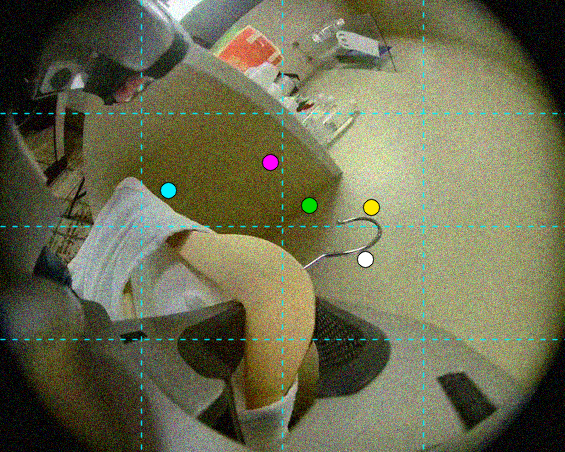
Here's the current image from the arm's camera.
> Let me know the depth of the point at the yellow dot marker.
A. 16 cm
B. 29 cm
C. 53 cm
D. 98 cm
B
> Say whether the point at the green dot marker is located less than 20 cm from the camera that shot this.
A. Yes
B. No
B
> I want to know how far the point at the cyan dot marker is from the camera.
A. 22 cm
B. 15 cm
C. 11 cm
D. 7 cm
A
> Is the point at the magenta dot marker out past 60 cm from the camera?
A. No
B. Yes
A
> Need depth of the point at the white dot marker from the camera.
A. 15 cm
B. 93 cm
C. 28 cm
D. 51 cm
C
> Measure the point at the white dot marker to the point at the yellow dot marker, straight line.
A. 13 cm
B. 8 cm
A
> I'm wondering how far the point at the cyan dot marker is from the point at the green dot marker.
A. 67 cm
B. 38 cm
B
